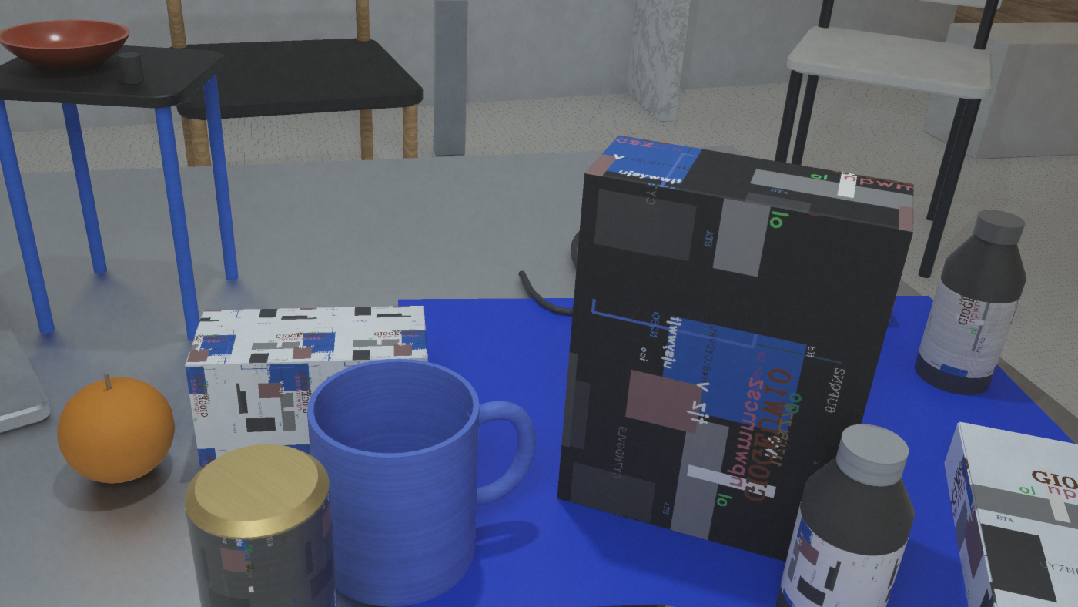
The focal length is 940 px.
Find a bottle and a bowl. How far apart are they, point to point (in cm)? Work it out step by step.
Bottle: at (974, 306), depth ≈ 65.1 cm
Bowl: at (64, 38), depth ≈ 67.2 cm
Difference across the image ≈ 66.7 cm
Depth difference = 67.2 - 65.1 = 2.1 cm
Straight-line distance = √(difference across the image² + depth difference²) = √(66.7² + 2.1²) = 66.7 cm
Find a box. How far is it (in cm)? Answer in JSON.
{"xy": [282, 367], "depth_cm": 54.1}
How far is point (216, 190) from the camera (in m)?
0.737
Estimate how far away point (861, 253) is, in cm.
43.1
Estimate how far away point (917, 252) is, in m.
2.356
